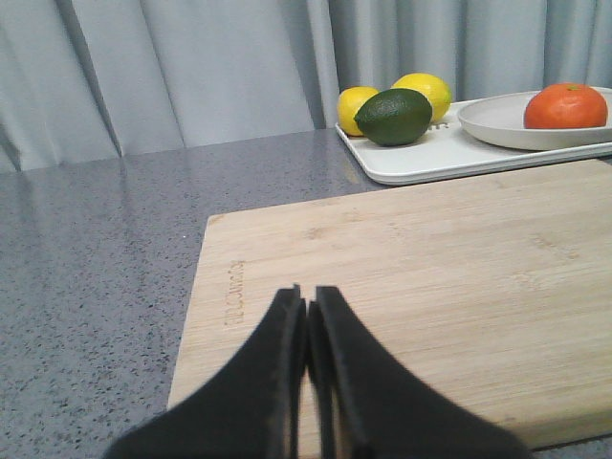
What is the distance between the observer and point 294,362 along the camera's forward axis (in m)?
0.088

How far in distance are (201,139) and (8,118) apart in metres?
0.244

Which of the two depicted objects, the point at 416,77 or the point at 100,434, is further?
the point at 416,77

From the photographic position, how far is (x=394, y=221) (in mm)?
330

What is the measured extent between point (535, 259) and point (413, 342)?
0.101 meters

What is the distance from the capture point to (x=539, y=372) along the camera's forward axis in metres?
0.187

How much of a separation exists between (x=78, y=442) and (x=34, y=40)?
1.773 ft

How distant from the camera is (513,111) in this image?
0.596m

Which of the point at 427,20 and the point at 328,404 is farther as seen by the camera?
the point at 427,20

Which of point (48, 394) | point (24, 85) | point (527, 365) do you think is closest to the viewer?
point (527, 365)

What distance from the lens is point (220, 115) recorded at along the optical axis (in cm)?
65.4

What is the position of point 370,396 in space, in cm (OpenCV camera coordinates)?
(0.9, 2.7, 6.7)

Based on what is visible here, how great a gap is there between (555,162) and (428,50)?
0.303 meters

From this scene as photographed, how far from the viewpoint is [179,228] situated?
15.84 inches

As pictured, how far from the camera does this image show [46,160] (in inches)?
25.40

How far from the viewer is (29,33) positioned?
575mm

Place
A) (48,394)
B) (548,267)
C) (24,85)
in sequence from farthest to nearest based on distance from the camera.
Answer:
(24,85) > (548,267) > (48,394)

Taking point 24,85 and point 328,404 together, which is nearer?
point 328,404

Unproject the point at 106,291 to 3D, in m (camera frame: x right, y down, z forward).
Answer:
(-0.134, 0.056, 0.317)

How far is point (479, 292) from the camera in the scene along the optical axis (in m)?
0.242

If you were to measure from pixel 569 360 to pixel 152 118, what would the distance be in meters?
0.578

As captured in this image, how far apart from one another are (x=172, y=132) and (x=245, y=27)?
0.565 feet

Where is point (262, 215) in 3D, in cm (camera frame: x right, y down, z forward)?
(-3.5, 0.6, 36.6)
